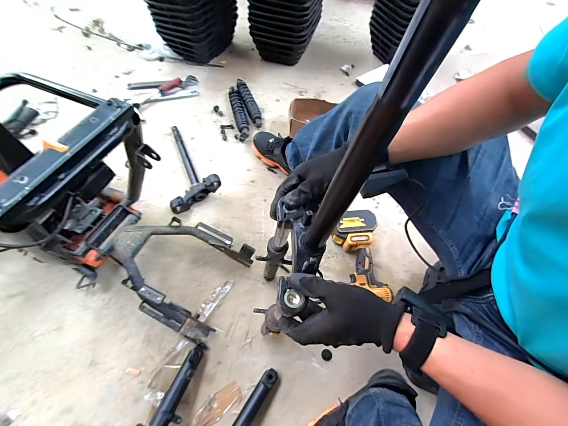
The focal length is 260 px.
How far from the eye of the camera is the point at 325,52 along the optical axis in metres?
1.305

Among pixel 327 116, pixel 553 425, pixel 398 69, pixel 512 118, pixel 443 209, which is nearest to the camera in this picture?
pixel 398 69

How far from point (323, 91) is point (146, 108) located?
737 millimetres

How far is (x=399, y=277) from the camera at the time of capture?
0.724m

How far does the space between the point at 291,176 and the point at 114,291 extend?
0.592 metres

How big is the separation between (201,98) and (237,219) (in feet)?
2.032

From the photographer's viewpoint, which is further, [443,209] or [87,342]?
[87,342]

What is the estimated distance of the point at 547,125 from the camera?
0.743 feet

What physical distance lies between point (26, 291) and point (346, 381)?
2.766 ft

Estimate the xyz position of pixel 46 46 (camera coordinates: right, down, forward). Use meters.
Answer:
(-1.139, -0.799, 1.256)

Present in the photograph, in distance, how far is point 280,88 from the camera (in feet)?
3.732

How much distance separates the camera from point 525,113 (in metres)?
0.321

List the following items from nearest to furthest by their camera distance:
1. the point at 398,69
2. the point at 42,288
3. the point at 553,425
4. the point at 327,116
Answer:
the point at 398,69 → the point at 553,425 → the point at 327,116 → the point at 42,288

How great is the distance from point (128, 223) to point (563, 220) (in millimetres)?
756

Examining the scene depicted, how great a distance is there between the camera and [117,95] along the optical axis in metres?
1.110

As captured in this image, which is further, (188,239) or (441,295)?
(188,239)

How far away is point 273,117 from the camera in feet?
3.429

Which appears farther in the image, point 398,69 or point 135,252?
point 135,252

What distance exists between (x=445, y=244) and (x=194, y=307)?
0.583 m

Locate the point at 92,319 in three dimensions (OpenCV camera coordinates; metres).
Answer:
(-0.477, 0.266, 0.652)

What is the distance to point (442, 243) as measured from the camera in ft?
1.508

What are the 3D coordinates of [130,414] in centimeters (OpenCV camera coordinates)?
(-32.7, 42.8, 55.7)

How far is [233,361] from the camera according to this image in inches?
24.12
